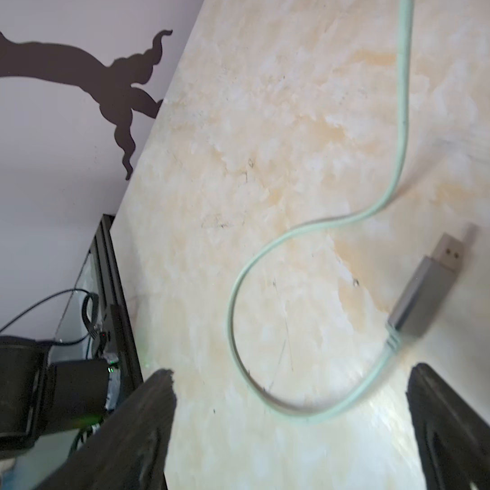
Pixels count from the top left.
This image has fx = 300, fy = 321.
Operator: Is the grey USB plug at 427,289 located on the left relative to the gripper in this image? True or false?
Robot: false
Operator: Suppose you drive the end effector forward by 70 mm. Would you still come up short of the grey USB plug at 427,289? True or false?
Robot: false
